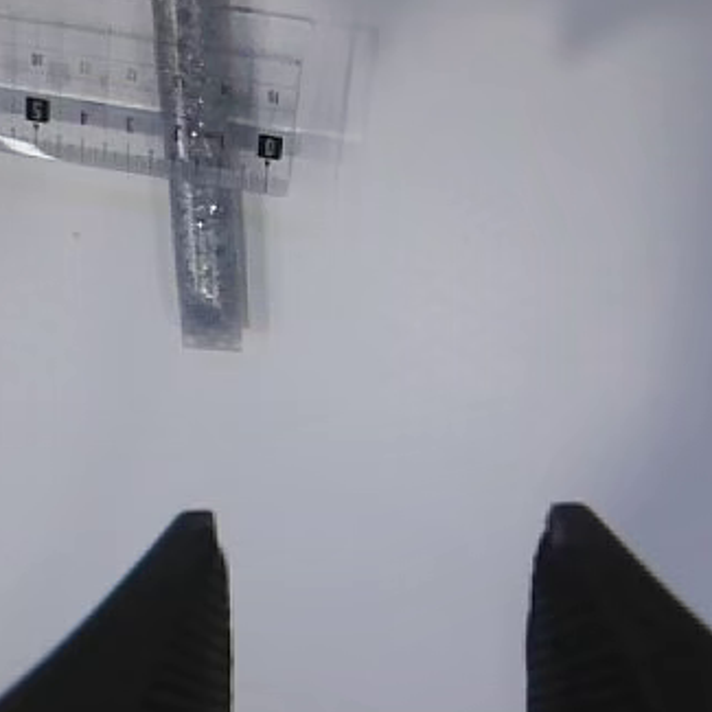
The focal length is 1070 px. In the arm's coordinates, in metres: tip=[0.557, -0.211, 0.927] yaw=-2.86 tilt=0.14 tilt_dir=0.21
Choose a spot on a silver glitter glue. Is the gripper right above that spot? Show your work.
Silver glitter glue: pixel (196, 117)
Where the gripper would land: (442, 193)
Offset right in the image: about -0.052 m
Offset up in the image: about 0.018 m
Image right, in the arm's axes = (cos(yaw), sin(yaw)) = (cos(-2.86), sin(-2.86)) = (-0.961, -0.278)
Image up, in the arm's axes = (-sin(yaw), cos(yaw)) = (0.278, -0.961)
Move = offset right * image right + offset up * image up = -0.052 * (-0.961, -0.278) + 0.018 * (0.278, -0.961) = (0.055, -0.003) m
Target = tip + move = (0.557, -0.211) + (0.055, -0.003) = (0.612, -0.214) m
Length of the move = sqrt(0.055^2 + (-0.003)^2) = 0.055 m
Lined up (within 0.02 m)? 0.055 >= 0.02, so no
